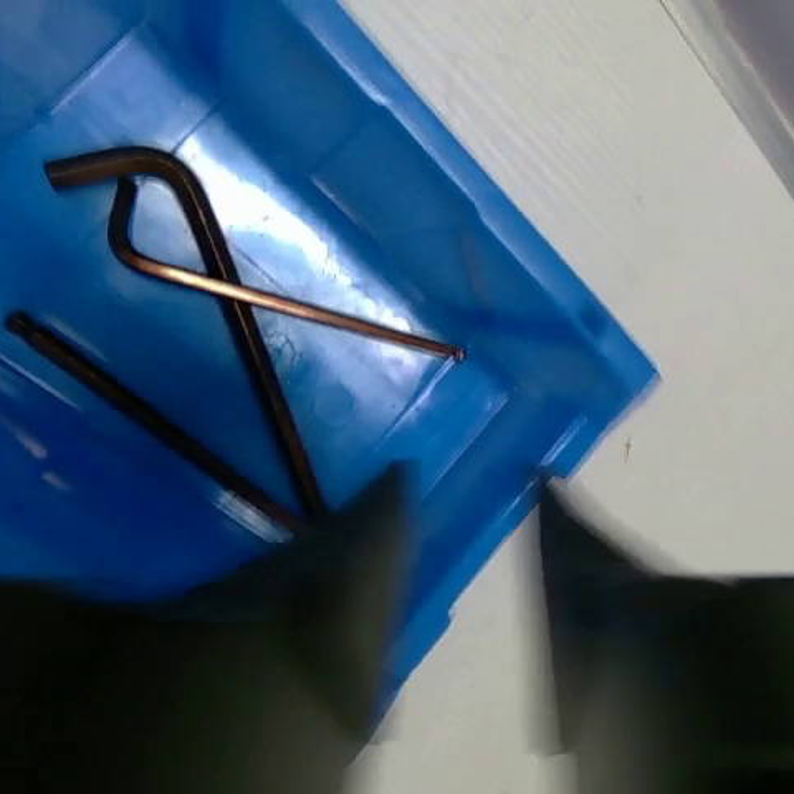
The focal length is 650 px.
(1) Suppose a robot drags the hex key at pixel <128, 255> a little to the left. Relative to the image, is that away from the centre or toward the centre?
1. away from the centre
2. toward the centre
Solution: 1
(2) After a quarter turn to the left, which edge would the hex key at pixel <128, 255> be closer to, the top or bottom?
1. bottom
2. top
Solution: 1
